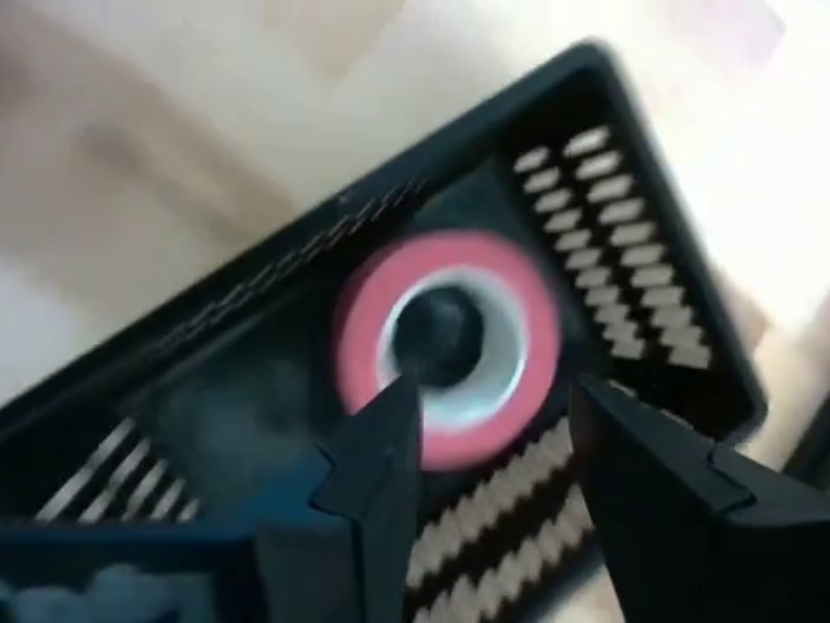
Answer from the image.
(1) Does reaching the pink roll near <450, 346> mean moving the hand left or right?
A. left
B. right
Solution: A
